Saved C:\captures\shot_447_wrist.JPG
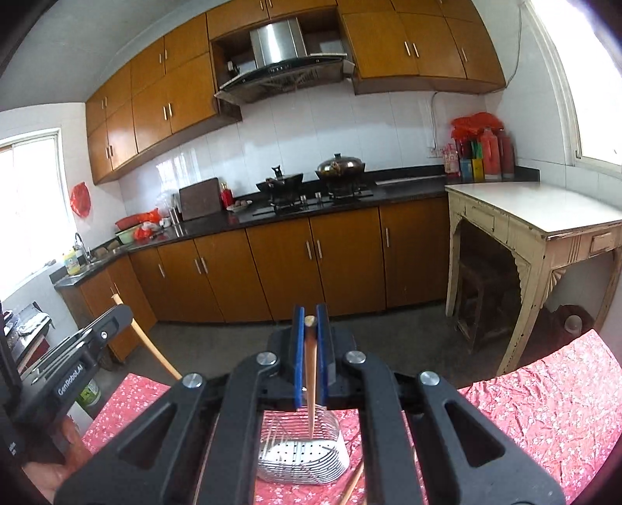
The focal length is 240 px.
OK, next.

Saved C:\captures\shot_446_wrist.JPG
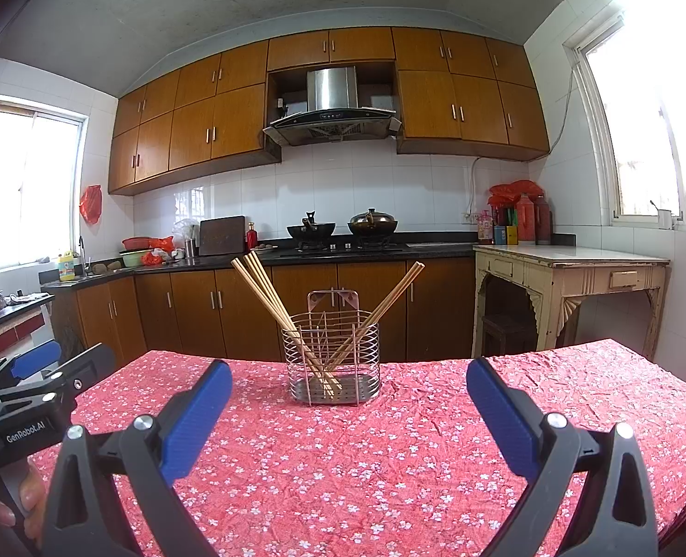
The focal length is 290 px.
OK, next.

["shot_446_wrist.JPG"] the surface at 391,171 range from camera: 1.96m.
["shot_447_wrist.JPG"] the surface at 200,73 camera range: 1.14m.
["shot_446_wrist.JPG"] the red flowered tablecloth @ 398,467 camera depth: 0.27m.
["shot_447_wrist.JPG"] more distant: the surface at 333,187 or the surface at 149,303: The surface at 149,303.
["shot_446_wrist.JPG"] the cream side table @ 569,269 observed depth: 0.67m.
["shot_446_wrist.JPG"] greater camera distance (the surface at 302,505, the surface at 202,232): The surface at 202,232.
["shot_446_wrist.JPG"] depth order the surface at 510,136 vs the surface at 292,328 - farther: The surface at 510,136.
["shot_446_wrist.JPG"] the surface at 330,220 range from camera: 2.05m.
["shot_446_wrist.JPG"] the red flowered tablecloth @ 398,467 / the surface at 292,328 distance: 0.25m.
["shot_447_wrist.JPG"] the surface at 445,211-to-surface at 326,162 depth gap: 0.23m.
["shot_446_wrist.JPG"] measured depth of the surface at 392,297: 0.39m.
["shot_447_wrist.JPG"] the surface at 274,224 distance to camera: 1.29m.
